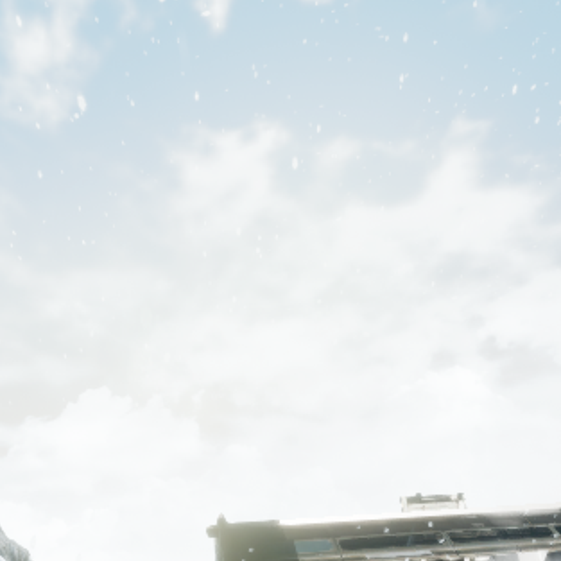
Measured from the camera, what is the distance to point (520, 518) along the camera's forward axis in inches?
791

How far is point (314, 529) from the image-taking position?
62.4 feet

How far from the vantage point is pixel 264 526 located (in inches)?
761

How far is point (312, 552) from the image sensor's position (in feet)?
55.4

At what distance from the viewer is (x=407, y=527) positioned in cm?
1928

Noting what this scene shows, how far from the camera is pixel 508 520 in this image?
65.4ft
